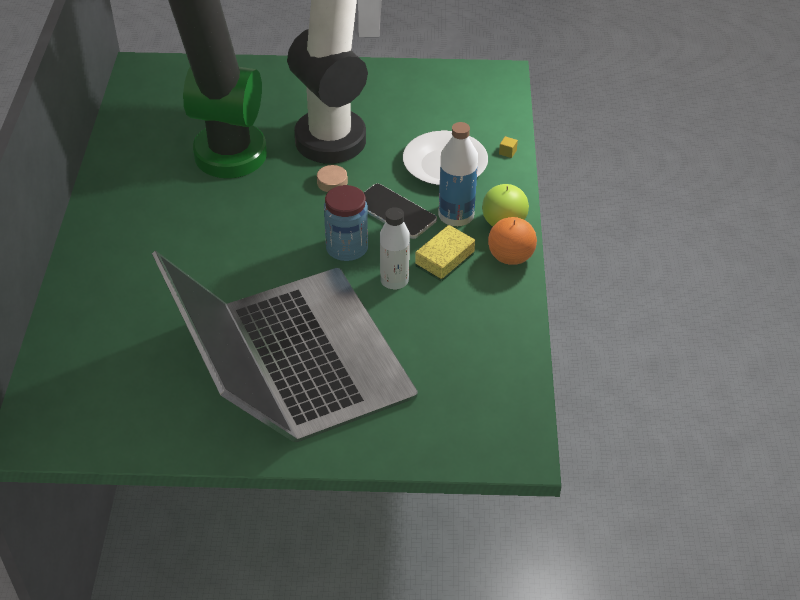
Q1. Does the gap between the lens and the surface at (160, 235) exceed 1.7 m? Write 1 for yes and 0 for no.
A1. 1

Q2. Tell me how far into the scene the sponge located at (445, 253) sits, measured from the camera.
A2. About 2.03 m from the camera.

Q3. The bottle located at (394, 250) and the jar located at (346, 223): distance?
A3. Around 0.10 m, point to point.

Q4. Distance from the sponge located at (445, 253) to the surface at (249, 120)?
A4. Around 0.44 m.

Q5. what is distance of the surface at (203, 271) to the camera
A5. About 2.05 m from the camera.

Q6. Camera distance of the bottle located at (394, 250)?
A6. I'd estimate 1.96 m.

Q7. What's the depth to the jar located at (346, 223)?
A7. 2.00 m or so.

